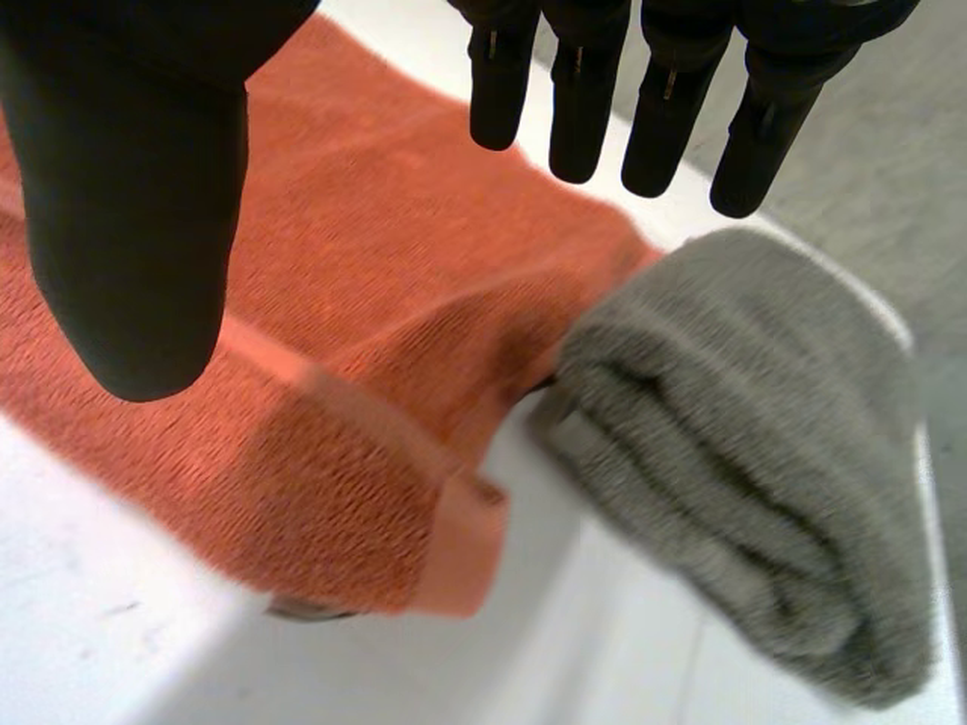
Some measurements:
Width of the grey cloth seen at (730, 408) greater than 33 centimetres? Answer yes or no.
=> No.
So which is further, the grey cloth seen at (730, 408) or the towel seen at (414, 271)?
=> The towel.
